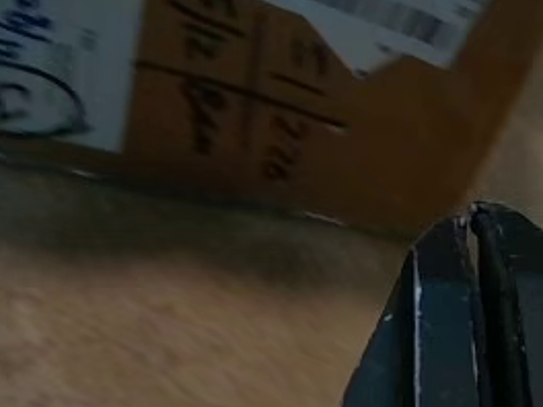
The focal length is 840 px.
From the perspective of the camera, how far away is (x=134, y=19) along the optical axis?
0.796 feet

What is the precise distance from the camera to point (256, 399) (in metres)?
0.240

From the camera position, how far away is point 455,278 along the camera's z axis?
85mm

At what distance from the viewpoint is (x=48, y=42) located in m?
0.251

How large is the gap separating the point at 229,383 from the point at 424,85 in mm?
103

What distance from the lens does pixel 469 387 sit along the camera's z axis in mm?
73

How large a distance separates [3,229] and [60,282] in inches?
1.04

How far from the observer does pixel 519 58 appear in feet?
0.777

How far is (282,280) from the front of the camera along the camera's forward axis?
10.60 inches

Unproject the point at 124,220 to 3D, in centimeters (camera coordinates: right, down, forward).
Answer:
(-4.5, 0.5, 27.6)

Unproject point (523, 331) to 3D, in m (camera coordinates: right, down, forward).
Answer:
(0.023, 0.012, 0.075)

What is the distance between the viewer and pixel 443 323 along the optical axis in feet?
0.261

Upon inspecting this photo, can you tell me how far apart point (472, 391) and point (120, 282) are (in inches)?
7.73

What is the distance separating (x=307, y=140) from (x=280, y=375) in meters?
0.071

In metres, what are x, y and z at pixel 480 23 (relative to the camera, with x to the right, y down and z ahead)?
(0.060, -0.052, 0.230)

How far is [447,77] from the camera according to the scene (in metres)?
0.244

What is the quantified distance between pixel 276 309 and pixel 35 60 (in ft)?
0.338
